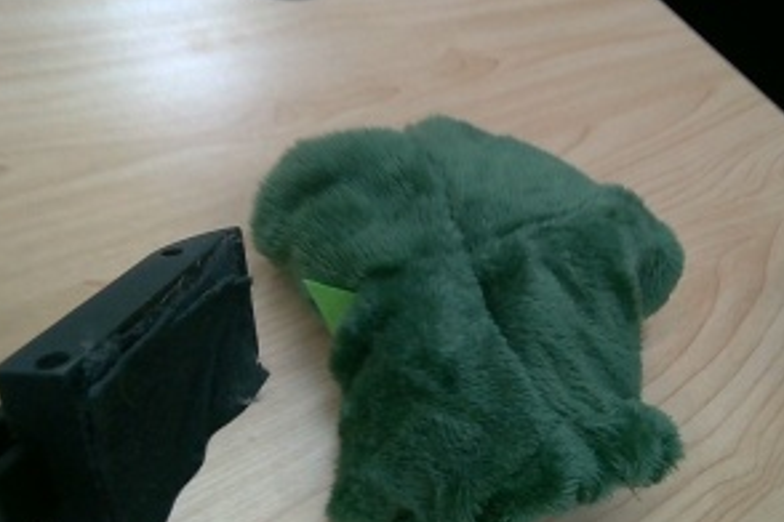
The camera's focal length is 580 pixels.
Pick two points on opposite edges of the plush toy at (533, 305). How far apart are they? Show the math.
Real size ≈ 12.5 cm
Opposite edges: (331, 360), (681, 266)
Size in the image = √((681 − 331)² + (360 − 266)²) = 362 px
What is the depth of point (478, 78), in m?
0.315
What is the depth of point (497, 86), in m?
0.315
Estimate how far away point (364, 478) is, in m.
0.150
